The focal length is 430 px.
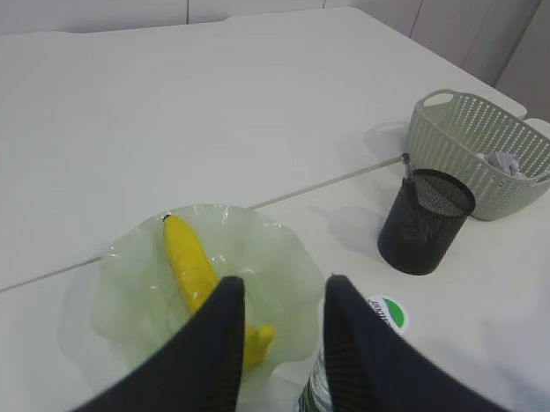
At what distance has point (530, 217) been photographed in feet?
2.127

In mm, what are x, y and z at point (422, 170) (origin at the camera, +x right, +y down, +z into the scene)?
(179, -43, 524)

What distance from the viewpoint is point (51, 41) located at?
839 millimetres

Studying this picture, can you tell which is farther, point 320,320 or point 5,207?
point 5,207

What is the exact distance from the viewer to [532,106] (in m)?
1.932

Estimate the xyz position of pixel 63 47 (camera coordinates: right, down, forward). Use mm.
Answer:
(-402, -302, 828)

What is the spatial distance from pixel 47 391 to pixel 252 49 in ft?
2.501

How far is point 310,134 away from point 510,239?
1.116ft

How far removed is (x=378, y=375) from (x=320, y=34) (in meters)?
1.079

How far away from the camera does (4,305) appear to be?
43.5 centimetres

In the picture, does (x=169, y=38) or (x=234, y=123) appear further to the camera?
(x=169, y=38)

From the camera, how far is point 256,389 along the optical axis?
35.5 cm

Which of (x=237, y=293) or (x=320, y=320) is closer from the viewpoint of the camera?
(x=237, y=293)

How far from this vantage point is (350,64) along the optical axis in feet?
3.120

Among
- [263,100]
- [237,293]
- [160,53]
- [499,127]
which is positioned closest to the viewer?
[237,293]

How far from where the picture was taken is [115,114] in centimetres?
69.4

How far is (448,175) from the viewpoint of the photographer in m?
0.518

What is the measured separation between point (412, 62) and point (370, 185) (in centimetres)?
49.9

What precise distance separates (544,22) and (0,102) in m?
1.999

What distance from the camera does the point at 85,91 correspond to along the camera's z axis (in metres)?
0.731

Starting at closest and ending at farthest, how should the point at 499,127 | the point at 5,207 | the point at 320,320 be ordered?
the point at 320,320 < the point at 5,207 < the point at 499,127

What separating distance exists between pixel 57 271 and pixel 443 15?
1542 mm

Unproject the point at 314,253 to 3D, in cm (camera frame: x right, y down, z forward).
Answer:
(4.9, 5.9, 53.7)
